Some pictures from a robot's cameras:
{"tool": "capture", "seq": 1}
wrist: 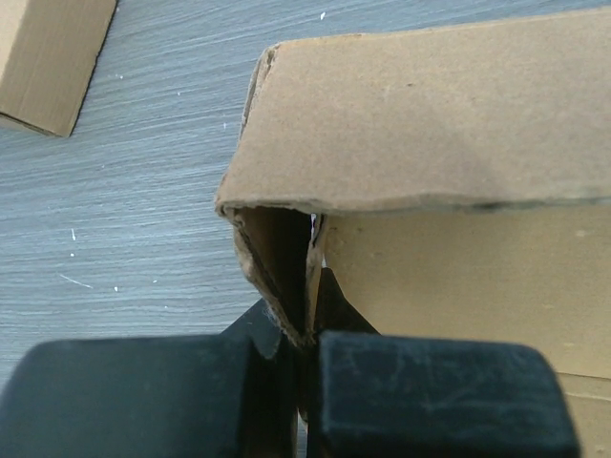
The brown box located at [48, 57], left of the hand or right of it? left
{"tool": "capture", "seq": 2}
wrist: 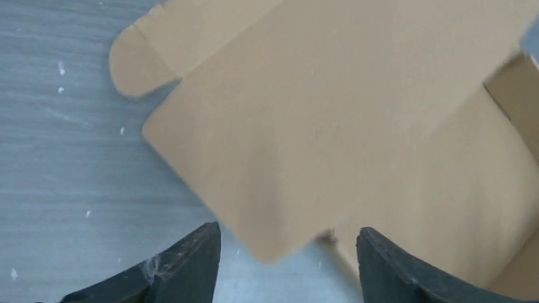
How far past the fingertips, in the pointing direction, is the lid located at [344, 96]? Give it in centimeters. around 16.8 cm
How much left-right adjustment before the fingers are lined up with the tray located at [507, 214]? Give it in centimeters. 24.0 cm right
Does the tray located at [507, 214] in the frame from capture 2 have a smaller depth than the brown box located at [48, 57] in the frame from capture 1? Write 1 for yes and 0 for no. 0
